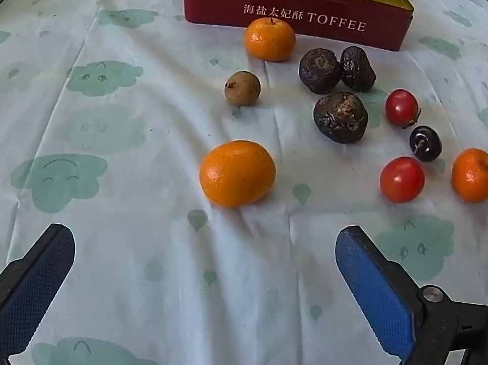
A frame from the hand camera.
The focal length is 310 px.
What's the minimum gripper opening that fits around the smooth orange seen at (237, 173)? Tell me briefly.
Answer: About 41 millimetres.
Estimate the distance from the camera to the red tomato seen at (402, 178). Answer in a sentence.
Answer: The camera is 156 millimetres from the red tomato seen at (402, 178).
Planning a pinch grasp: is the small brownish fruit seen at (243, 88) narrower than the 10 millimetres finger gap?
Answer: Nope.
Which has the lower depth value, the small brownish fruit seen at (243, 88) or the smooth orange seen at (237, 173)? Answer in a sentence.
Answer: The smooth orange is nearer the lens.
